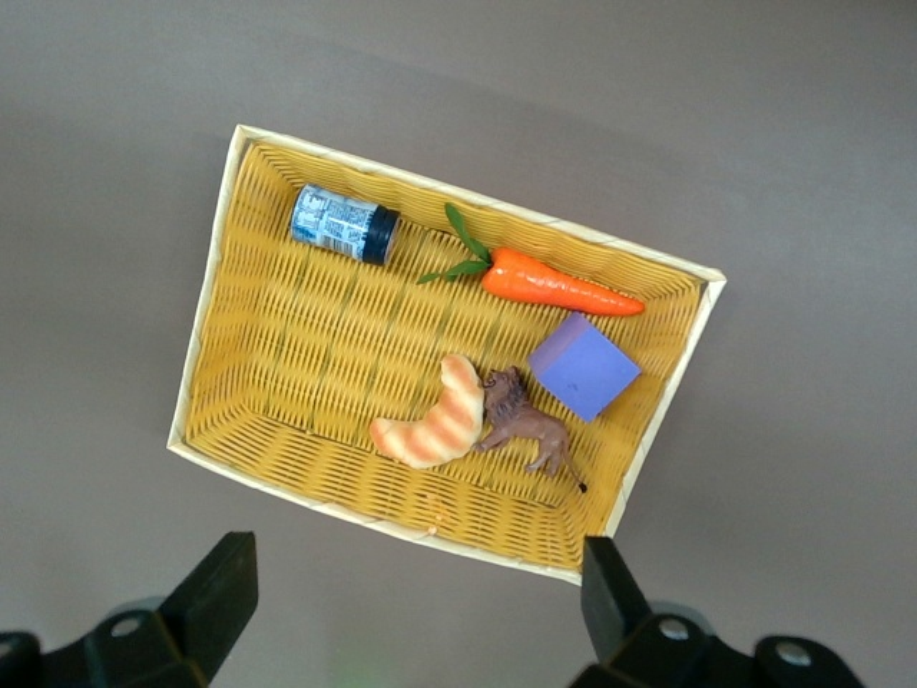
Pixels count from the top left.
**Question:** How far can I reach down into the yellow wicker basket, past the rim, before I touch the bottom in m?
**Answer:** 0.064m

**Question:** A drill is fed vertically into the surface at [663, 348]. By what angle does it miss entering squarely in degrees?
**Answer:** 72°

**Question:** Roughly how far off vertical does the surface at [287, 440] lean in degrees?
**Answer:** 23°

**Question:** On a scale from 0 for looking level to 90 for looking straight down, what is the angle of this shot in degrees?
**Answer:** 78°

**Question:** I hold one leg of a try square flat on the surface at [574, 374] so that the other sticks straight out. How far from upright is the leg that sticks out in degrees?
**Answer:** 2°

